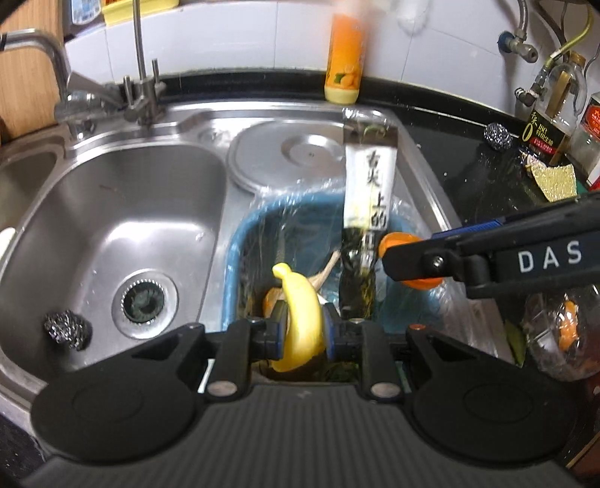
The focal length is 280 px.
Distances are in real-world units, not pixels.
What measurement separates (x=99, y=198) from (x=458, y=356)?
483mm

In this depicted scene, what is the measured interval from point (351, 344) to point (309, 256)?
0.705 ft

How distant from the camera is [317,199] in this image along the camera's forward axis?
261mm

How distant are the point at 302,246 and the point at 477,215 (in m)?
0.202

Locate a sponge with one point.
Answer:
[553, 180]

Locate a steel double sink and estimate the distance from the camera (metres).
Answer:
(112,210), 0.385 metres

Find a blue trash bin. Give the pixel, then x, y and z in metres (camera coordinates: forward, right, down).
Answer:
[232,263], at (0.214, -0.055, 0.018)

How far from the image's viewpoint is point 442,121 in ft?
1.415

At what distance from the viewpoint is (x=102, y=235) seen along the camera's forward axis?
384 mm

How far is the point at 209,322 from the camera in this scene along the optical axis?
18.7 cm

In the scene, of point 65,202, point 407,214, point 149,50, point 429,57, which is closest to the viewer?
point 407,214

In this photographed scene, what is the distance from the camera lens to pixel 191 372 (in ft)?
0.247

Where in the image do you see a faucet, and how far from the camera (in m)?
[93,90], 0.250 m

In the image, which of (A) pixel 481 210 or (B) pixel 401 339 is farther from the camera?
(A) pixel 481 210

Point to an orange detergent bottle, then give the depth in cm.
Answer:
(343, 56), 34.0 cm

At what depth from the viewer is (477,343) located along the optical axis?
17.3 centimetres

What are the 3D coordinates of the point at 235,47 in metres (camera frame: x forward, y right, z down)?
(0.368, -0.111, -0.318)

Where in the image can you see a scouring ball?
(67, 329)

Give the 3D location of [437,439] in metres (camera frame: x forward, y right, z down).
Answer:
(0.040, 0.027, 0.040)

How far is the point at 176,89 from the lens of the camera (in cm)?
40.0

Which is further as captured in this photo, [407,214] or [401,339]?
[407,214]

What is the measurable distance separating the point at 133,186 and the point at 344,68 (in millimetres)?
370

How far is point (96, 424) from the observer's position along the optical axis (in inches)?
1.47
